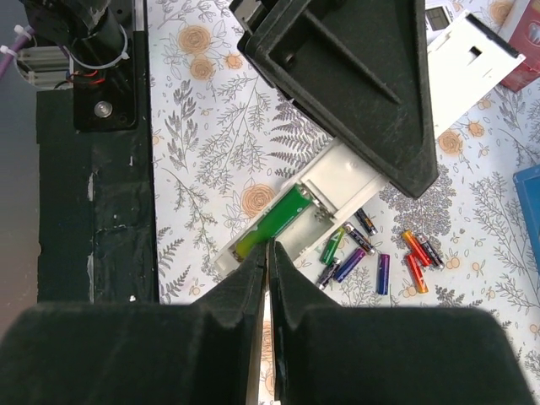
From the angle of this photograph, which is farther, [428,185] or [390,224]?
[390,224]

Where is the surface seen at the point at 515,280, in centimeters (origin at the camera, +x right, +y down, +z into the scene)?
(27.3, 8.3, 36.6)

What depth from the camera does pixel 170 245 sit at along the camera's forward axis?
1.159 ft

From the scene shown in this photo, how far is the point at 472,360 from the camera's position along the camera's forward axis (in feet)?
0.100

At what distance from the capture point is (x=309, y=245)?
0.146 m

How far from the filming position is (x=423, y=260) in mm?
356

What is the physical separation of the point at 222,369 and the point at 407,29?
0.420ft

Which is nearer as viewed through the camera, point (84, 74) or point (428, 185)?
point (428, 185)

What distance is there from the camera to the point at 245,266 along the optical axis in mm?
111

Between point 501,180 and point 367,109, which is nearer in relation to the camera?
point 367,109

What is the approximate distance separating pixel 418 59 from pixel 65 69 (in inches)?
16.39

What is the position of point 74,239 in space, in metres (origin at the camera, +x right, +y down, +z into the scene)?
(-0.208, 0.035, 0.350)

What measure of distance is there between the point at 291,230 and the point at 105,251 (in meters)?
0.276

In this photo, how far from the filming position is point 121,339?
0.032 m

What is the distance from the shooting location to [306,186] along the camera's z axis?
140 millimetres

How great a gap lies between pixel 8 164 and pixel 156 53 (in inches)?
8.17

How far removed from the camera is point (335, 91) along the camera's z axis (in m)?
0.128
